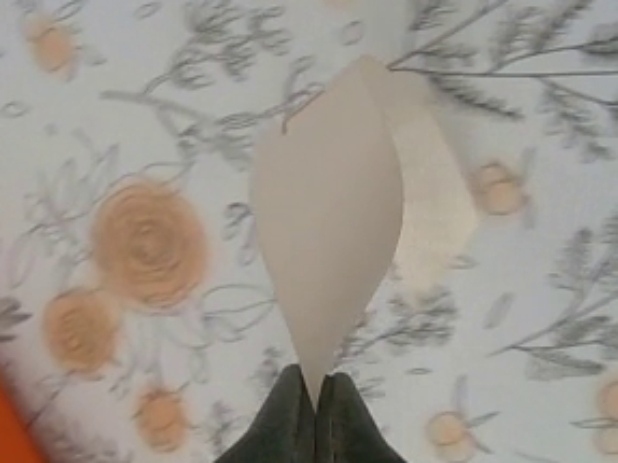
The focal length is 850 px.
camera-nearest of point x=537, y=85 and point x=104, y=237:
Point x=537, y=85.
